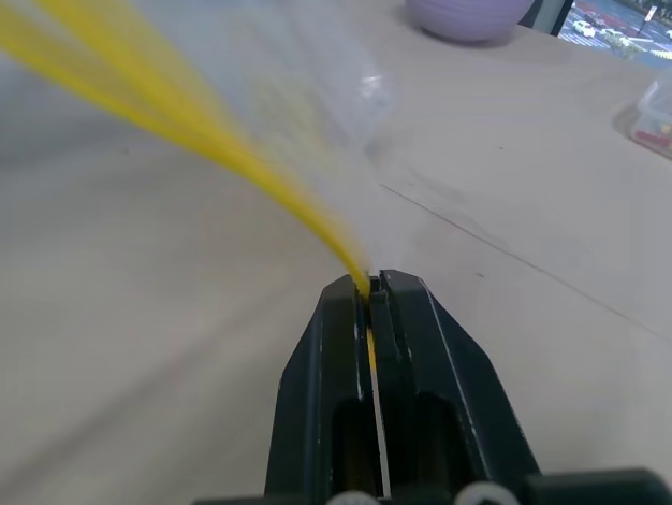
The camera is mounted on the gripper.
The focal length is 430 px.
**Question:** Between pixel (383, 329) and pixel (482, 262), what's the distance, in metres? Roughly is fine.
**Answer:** 0.12

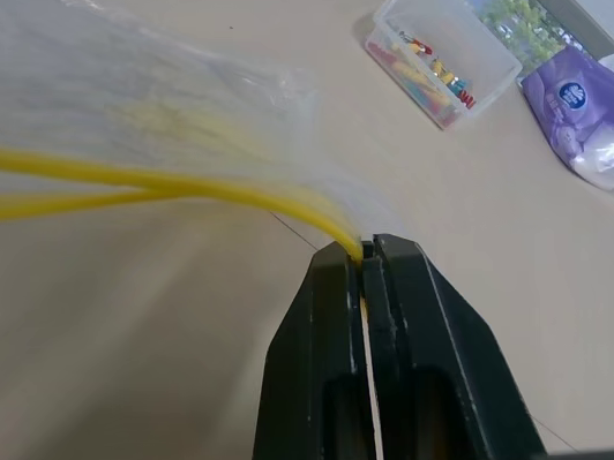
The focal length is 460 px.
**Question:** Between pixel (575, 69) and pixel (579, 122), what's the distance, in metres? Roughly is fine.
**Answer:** 0.05

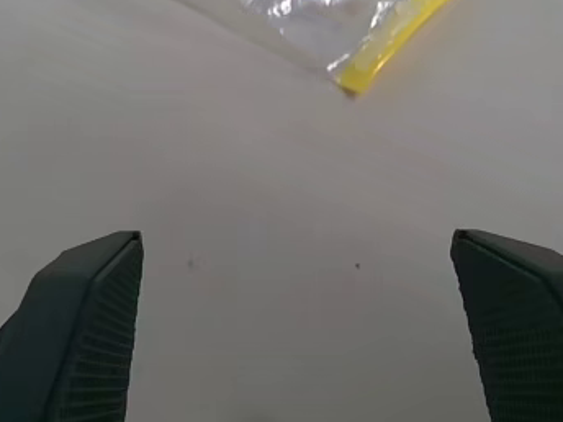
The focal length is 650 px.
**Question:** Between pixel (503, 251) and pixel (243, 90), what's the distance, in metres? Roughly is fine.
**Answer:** 0.11

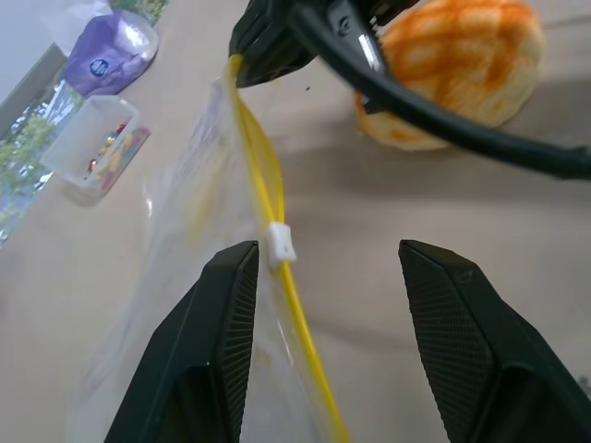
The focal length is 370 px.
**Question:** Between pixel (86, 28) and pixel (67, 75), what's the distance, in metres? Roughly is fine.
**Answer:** 0.06

